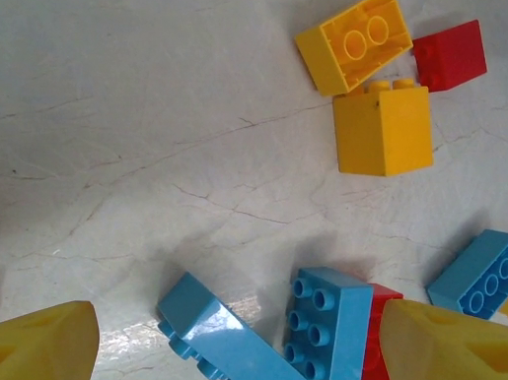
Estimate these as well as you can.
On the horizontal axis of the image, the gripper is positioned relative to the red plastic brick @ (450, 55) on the left.
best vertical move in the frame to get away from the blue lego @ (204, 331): up
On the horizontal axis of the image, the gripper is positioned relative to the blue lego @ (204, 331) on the right.
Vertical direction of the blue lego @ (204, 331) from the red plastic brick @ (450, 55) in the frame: down
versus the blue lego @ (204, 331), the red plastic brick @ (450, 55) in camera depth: farther
